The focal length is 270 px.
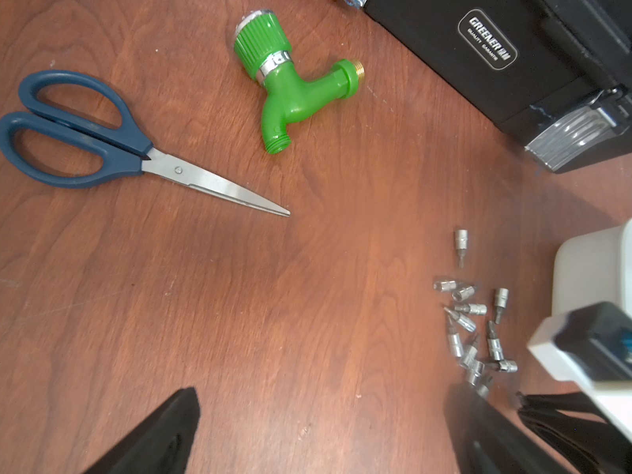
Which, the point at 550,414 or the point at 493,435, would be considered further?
the point at 550,414

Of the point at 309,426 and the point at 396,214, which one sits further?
the point at 396,214

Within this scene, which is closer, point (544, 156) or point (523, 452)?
point (523, 452)

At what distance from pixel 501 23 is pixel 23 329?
38.6 cm

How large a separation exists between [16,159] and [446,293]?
1.036 ft

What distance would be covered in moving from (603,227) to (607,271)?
0.162 meters

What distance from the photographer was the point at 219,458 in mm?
167

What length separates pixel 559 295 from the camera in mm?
275

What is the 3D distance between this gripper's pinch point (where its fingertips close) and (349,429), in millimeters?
134

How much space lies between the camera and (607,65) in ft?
0.677

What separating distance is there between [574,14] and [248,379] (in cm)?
33.8

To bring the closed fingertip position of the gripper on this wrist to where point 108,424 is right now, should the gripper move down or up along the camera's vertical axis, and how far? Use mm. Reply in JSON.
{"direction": "down", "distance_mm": 47}

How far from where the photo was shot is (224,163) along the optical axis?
7.79 inches

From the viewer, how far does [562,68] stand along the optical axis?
0.742 feet

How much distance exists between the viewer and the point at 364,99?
25.0cm

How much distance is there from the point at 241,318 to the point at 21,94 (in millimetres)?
175

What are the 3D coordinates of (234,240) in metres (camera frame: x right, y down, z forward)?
(-0.058, 0.003, 0.191)

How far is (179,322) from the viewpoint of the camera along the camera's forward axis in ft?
0.565

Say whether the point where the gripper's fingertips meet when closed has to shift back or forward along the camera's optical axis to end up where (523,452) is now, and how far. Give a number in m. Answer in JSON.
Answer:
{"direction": "back", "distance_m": 0.034}

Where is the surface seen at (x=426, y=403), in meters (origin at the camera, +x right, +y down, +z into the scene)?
(0.094, 0.133, 0.220)

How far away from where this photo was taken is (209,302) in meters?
0.180

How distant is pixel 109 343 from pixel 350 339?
158mm

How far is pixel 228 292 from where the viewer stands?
0.606 ft

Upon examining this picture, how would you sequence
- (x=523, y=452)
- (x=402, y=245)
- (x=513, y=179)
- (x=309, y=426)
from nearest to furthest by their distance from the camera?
(x=523, y=452) < (x=309, y=426) < (x=402, y=245) < (x=513, y=179)

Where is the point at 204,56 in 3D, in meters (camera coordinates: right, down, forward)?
(-0.084, -0.127, 0.206)

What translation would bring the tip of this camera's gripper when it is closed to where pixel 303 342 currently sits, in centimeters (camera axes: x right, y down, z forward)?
(-1.2, 2.0, 10.2)

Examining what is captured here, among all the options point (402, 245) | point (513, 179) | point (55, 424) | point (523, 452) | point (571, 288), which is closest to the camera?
point (523, 452)
